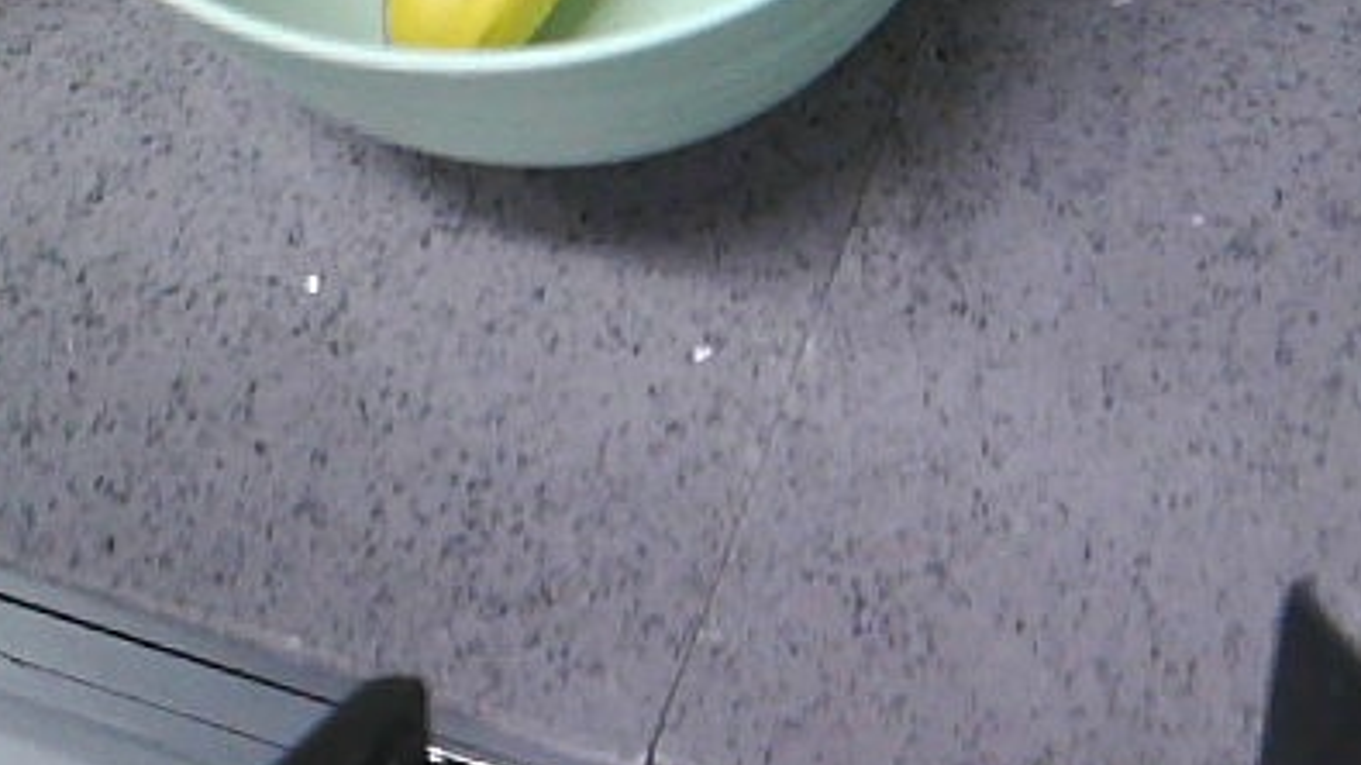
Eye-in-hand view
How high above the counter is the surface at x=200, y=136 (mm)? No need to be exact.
Its height is 0 millimetres.
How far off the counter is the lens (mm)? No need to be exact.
The camera is at 330 millimetres.
